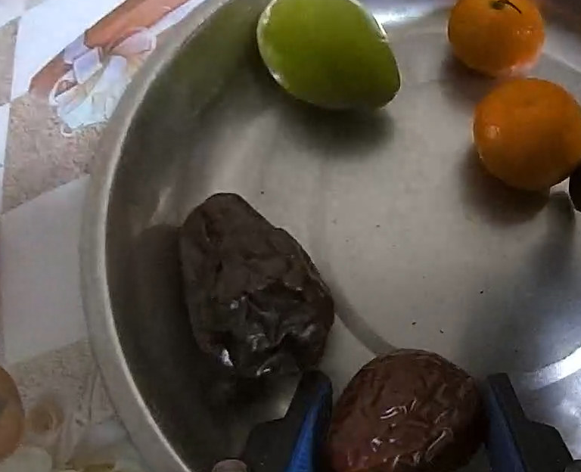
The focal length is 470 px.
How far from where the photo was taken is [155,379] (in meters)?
0.110

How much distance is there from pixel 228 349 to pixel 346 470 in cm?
3.9

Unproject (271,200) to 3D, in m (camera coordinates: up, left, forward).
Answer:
(0.011, 0.006, 0.150)

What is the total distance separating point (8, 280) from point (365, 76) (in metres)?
0.148

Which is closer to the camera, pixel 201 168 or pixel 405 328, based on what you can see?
pixel 405 328

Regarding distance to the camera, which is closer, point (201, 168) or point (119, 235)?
point (119, 235)

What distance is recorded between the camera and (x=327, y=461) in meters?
0.096

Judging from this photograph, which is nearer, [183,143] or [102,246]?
[102,246]

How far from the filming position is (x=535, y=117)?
0.381 feet

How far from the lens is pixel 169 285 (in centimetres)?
13.1

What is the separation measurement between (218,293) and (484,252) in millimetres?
81

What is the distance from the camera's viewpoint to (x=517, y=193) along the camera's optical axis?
0.459 ft

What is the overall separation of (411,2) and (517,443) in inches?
6.45

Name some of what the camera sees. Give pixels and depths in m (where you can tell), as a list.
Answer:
- darker date (253, 289): 0.110 m
- steel bowl (121, 198): 0.127 m
- checkered worktop (15, 92)
- reddish-brown date (405, 421): 0.094 m

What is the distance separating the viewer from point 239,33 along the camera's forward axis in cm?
15.3

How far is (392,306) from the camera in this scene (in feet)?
0.435

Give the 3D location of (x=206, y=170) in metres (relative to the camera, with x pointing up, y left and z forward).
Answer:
(0.022, 0.028, 0.152)

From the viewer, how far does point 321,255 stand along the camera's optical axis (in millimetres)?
141
